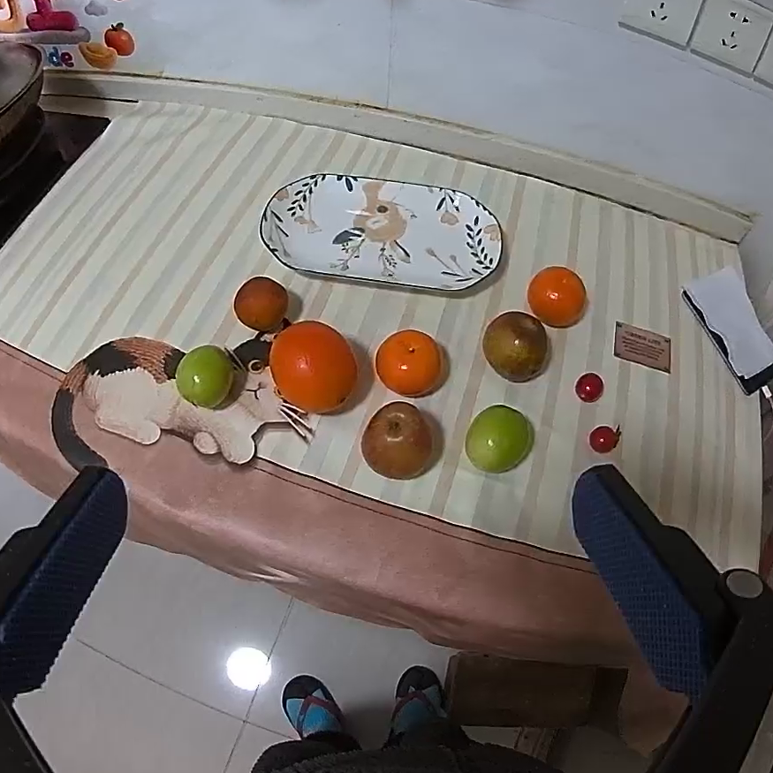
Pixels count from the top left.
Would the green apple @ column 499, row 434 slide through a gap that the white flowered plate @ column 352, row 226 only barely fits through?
yes
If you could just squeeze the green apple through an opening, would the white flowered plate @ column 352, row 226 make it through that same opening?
no
